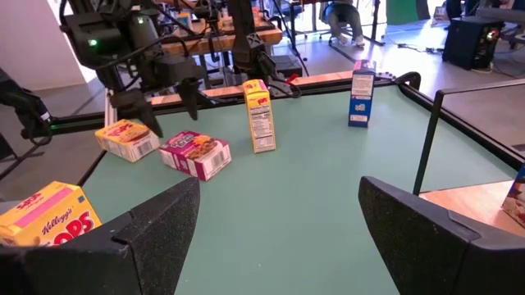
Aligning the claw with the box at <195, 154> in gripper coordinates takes 13 cm left and 12 cm down.
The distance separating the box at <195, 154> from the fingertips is 38 cm.
